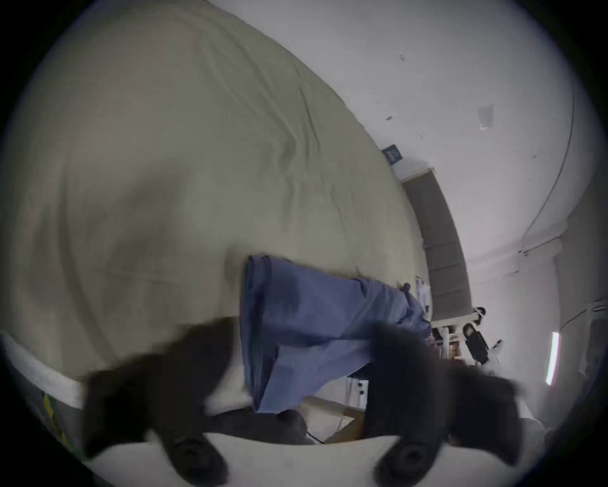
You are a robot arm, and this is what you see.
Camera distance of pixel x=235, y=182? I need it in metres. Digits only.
0.168
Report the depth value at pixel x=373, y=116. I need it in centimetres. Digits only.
90.3
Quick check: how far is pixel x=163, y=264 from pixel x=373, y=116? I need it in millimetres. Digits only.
1277
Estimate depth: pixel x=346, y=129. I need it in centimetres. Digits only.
54.2
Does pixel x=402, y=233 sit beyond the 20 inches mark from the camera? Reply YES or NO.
YES
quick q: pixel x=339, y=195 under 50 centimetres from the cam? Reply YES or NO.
YES
